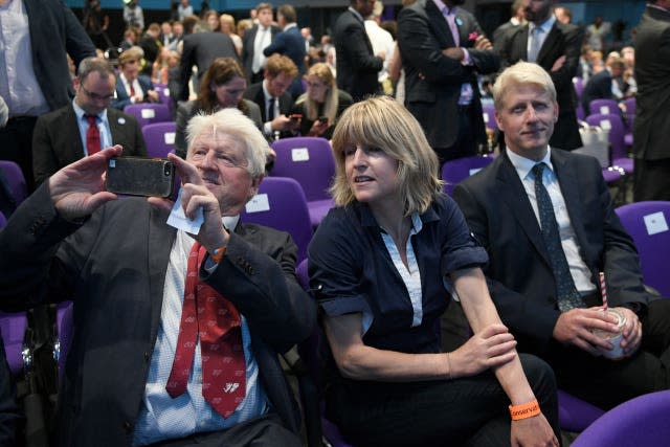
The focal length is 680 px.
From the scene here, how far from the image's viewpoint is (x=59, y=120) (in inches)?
141

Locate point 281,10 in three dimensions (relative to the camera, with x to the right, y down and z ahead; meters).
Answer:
(-0.59, -2.34, 7.52)

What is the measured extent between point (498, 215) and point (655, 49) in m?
2.30

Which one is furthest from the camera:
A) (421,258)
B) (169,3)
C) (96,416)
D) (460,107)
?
(169,3)

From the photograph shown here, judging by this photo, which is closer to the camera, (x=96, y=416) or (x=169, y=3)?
(x=96, y=416)

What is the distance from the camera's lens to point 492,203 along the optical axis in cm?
223

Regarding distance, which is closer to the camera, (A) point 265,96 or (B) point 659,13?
(B) point 659,13

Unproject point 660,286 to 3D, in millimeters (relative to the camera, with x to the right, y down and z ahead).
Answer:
(1178, 228, 2471)

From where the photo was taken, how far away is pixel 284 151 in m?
3.95

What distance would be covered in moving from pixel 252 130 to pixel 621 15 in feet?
65.6

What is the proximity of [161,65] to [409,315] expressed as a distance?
963 cm

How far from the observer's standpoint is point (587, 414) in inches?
76.0

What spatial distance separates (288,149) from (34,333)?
2.06 metres

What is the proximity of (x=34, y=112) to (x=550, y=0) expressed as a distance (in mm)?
3095

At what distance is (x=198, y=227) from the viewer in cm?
149

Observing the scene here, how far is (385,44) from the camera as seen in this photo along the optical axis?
22.4 ft

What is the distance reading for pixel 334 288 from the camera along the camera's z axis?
5.72 ft

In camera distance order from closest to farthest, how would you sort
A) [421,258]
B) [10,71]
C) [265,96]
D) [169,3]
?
[421,258] < [10,71] < [265,96] < [169,3]

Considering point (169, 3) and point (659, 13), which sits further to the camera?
point (169, 3)

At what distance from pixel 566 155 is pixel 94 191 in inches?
63.4

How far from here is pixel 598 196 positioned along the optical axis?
7.65 ft

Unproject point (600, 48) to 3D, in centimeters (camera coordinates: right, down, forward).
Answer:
(599, -395, 1538)

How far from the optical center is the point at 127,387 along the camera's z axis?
1513mm
